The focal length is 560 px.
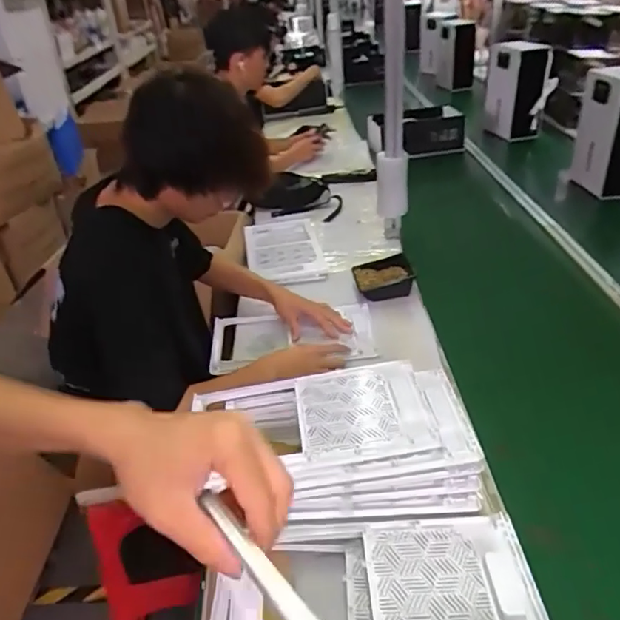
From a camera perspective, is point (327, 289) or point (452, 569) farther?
point (327, 289)

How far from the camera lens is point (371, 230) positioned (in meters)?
1.655

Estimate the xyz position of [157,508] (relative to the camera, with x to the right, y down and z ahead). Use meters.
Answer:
(-0.095, 0.124, 0.347)

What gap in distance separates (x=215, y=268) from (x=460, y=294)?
0.634m

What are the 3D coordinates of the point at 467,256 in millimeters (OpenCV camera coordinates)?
(421, -144, 1492)

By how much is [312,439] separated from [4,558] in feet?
4.344

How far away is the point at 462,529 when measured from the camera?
0.723 meters

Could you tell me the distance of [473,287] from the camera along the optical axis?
1447 mm

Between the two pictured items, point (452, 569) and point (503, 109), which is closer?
point (452, 569)

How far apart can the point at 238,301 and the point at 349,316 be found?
281 millimetres

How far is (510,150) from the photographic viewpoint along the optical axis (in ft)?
8.458

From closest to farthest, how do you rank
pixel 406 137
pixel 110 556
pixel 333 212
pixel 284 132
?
pixel 110 556 → pixel 333 212 → pixel 406 137 → pixel 284 132

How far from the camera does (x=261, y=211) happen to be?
1.900 metres

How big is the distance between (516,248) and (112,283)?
1.006 m

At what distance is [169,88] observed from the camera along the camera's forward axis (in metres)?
0.940

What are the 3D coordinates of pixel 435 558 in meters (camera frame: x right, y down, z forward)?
(0.156, 0.309, 0.692)

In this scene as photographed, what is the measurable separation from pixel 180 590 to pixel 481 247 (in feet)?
3.930

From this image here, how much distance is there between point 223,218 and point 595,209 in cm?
125.2

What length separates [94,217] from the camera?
1.151 meters

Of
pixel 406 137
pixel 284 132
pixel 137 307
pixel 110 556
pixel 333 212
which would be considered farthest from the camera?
pixel 284 132

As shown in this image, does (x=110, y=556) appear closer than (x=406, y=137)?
Yes

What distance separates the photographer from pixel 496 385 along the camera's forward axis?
140.2 centimetres

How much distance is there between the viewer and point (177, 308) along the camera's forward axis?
126.0cm
